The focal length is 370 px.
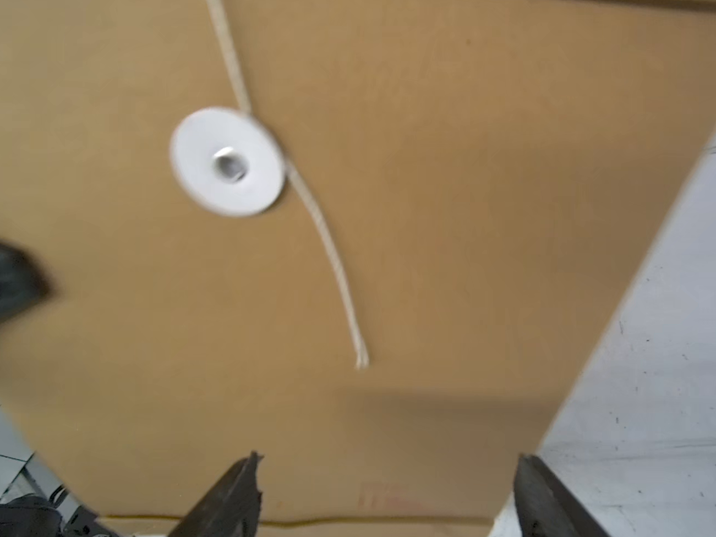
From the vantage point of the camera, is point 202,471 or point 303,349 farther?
point 202,471

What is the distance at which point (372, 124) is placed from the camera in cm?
8.2

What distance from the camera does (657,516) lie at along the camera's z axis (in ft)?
0.849

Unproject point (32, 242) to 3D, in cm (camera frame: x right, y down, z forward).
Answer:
(-9.0, -0.7, 11.0)

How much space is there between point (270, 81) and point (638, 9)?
0.071 meters

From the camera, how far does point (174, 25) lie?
7.6cm

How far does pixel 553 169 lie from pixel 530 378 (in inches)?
2.76

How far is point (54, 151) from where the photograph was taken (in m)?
0.095

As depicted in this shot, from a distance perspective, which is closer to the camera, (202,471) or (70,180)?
(70,180)

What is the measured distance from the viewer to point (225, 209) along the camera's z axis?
0.097 meters

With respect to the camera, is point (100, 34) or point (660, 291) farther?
point (660, 291)

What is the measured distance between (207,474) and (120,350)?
0.250 feet

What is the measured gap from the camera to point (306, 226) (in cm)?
9.8

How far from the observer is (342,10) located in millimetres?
70

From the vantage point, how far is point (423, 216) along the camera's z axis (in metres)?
0.092

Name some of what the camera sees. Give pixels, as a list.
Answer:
- white string [329, 247]

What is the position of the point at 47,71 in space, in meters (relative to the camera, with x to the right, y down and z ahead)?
(-0.066, -0.040, 0.085)

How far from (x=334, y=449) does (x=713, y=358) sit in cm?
34.6
